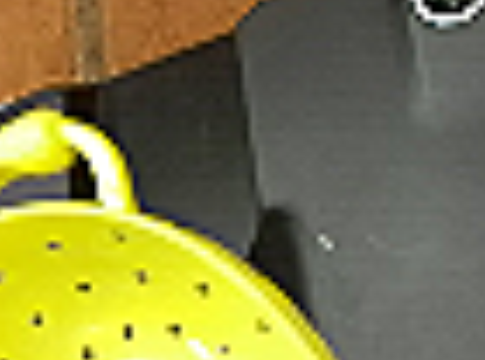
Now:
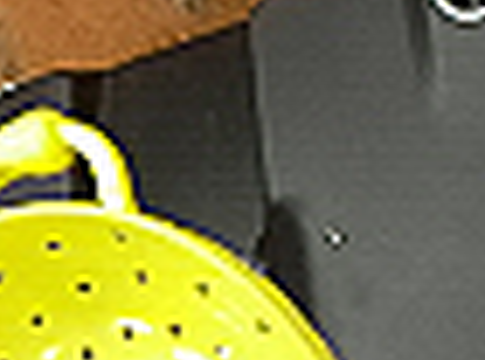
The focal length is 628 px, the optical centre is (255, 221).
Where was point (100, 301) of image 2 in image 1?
moved
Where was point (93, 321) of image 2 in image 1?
moved
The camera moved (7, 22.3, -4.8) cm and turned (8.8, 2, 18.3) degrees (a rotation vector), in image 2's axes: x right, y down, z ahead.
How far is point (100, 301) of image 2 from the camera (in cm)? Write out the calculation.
Match in image 1: it moved, so can't triangulate
Depth by eye ≈ 14.8 cm
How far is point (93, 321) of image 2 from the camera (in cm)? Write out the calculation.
Match in image 1: it moved, so can't triangulate
Depth by eye ≈ 14.9 cm
